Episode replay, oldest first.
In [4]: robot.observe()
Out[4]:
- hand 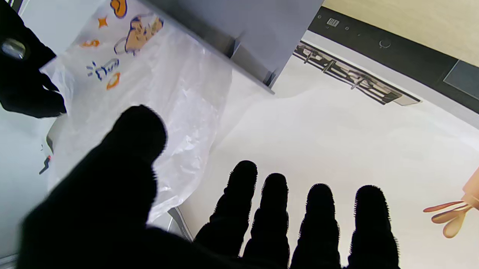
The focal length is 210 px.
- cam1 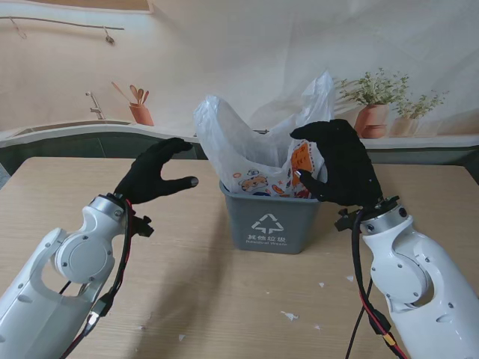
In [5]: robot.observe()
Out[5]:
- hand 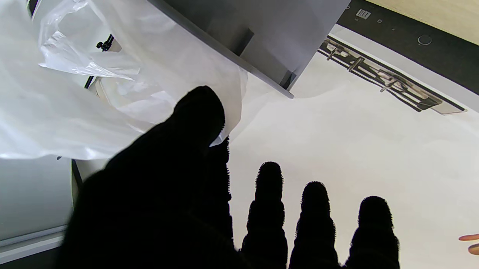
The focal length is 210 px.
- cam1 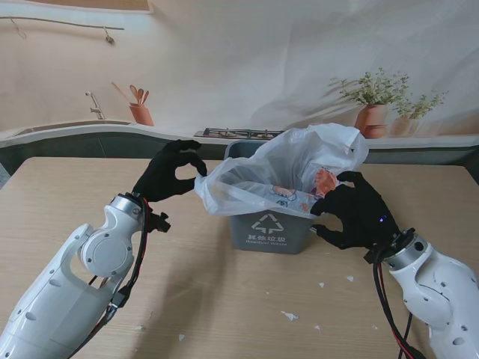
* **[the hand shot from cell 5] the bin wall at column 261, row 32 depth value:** 15.5 centimetres
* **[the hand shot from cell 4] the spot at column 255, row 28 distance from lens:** 20.6 centimetres
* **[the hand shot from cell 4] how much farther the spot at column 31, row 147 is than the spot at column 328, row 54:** 68.2 centimetres
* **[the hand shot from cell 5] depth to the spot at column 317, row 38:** 21.8 centimetres
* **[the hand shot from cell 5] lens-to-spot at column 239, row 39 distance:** 14.6 centimetres
